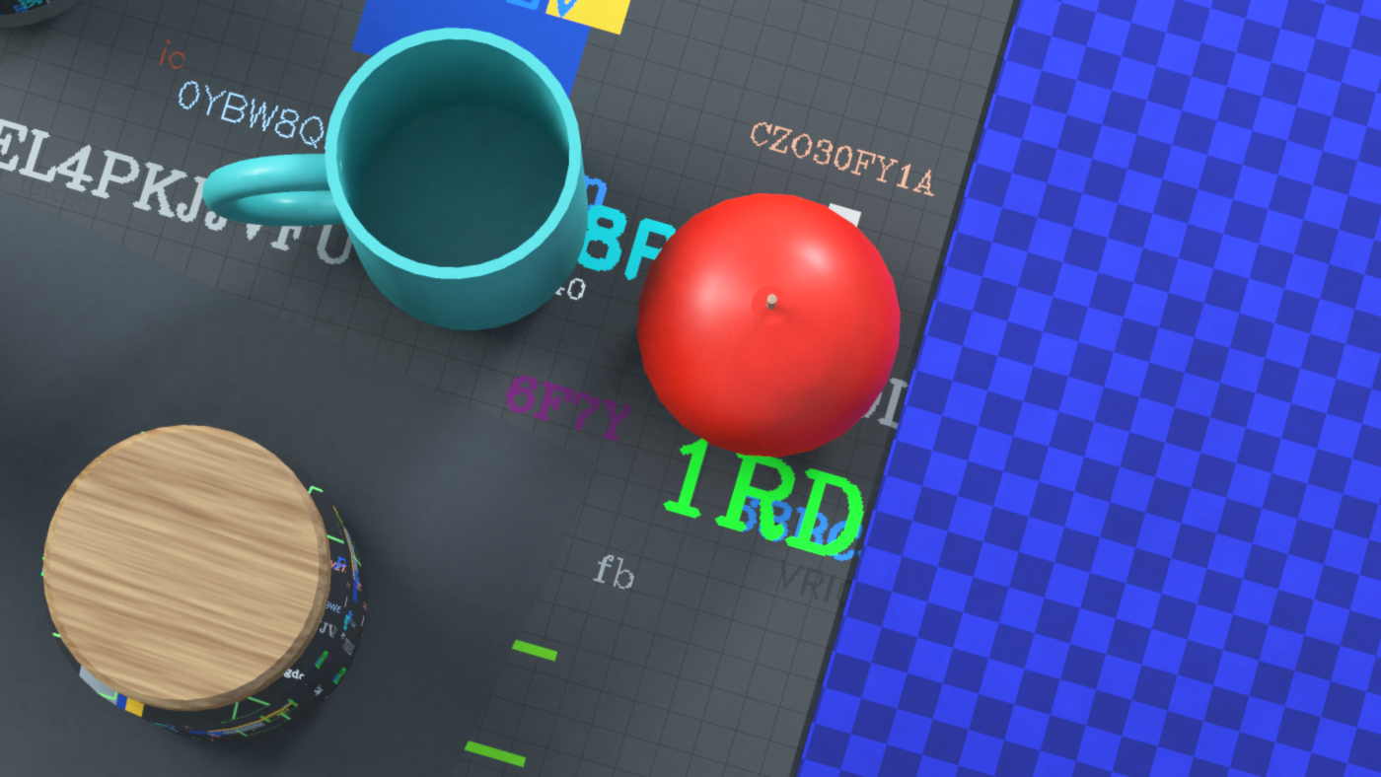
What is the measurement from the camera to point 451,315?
1130 millimetres

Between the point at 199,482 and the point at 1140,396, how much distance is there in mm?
1096

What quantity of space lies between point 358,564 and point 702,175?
0.152 meters

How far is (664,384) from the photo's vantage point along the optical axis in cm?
110.7

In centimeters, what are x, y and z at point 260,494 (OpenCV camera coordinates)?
(-11.0, 2.7, 104.6)

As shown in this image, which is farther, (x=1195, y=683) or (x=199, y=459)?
(x=1195, y=683)

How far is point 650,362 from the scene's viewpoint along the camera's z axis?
3.642 ft

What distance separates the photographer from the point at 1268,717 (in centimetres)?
205.9

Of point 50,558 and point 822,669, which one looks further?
point 822,669

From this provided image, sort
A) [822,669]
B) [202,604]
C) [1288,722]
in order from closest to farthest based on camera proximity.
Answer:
[202,604] < [822,669] < [1288,722]

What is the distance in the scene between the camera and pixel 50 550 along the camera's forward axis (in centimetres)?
104.4

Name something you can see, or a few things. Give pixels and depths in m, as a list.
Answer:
- mug (438, 178): 1.158 m

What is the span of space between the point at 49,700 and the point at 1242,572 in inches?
40.83

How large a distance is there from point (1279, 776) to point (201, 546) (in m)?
1.107

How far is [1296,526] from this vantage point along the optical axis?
2.074 m

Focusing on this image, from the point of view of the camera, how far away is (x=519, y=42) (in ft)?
3.832

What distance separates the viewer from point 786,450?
1112 mm

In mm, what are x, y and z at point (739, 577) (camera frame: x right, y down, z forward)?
(14, 53, 1146)
